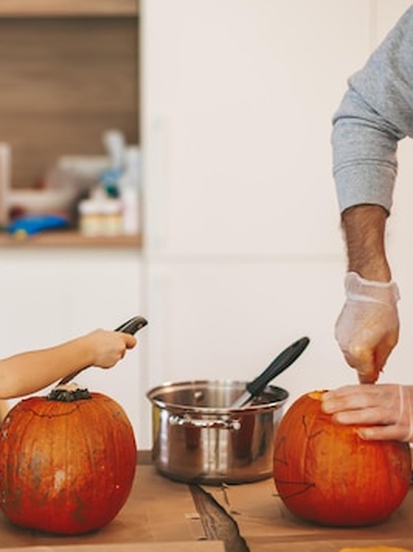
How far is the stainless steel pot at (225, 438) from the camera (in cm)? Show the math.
Opposite edges: (145, 396), (288, 396)
Physical span across the view ~ 18.4 cm
Span in pixels = 288 - 145 = 143 px
Focal length ~ 1090 px
Distance = focal length * physical span / span in pixels = 1090 * 18.4 / 143 = 140.3 cm
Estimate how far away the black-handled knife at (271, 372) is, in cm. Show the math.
Opposite edges: (234, 408), (308, 336)
Physical span across the view ~ 13.5 cm
Span in pixels = sqrt((308 - 234)**2 + (408 - 336)**2) = 103 px
Distance = focal length * physical span / span in pixels = 1090 * 13.5 / 103 = 142.9 cm
